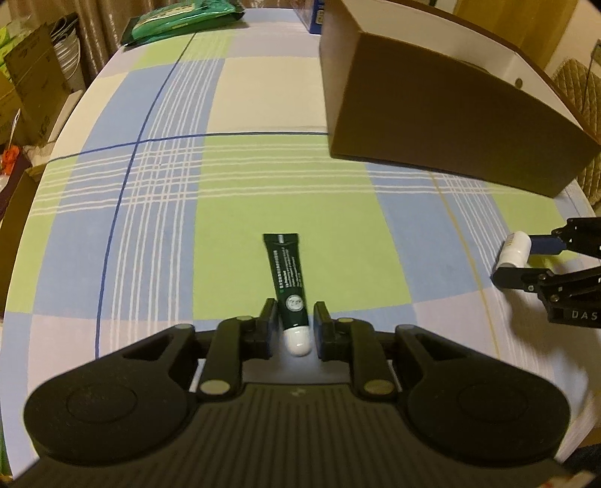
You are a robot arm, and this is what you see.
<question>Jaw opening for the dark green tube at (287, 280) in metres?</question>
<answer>0.017 m</answer>
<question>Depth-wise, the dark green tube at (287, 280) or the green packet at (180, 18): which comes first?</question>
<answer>The dark green tube</answer>
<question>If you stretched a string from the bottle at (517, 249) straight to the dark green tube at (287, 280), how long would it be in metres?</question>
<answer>0.195 m</answer>
